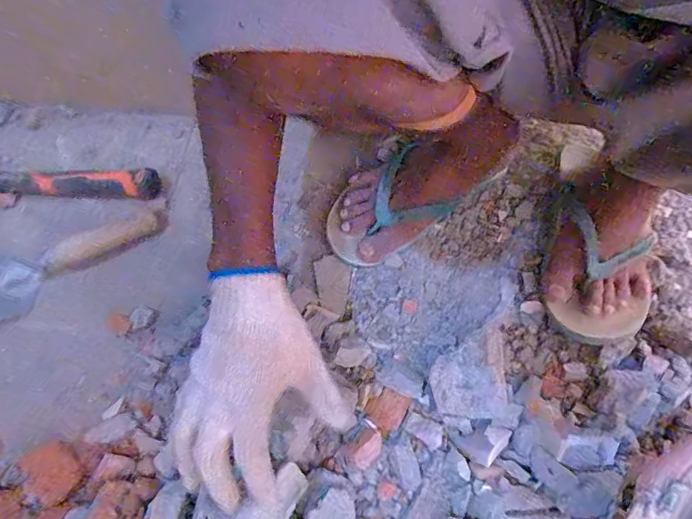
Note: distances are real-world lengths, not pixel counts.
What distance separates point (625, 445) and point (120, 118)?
2.402 ft

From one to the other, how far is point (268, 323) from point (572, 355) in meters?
0.334

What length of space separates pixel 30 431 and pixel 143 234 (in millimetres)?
243

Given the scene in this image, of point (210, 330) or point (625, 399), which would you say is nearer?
point (210, 330)

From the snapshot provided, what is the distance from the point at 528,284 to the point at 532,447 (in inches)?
7.21

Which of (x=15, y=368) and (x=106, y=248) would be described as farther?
(x=106, y=248)

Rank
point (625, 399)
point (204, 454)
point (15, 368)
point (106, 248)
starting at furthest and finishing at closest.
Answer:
point (106, 248)
point (15, 368)
point (625, 399)
point (204, 454)

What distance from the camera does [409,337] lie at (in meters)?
0.506

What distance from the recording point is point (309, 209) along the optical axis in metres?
0.596

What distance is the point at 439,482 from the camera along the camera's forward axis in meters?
0.428

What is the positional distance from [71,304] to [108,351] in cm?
7.8

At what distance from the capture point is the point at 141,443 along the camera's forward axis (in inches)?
18.33

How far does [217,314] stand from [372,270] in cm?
21.8

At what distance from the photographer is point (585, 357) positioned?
48.7cm

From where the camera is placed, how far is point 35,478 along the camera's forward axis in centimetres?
44.6

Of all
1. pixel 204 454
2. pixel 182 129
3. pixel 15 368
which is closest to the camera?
pixel 204 454

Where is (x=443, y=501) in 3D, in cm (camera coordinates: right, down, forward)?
(9.0, 22.2, 41.9)

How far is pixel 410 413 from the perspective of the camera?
1.514 feet

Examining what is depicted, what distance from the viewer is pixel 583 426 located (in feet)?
1.469

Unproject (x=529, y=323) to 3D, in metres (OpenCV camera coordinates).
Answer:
(0.207, 0.073, 0.512)

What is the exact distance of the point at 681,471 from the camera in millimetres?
303

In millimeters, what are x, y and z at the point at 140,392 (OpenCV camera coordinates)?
(-218, 142, 494)

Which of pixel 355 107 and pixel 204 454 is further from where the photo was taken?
pixel 355 107
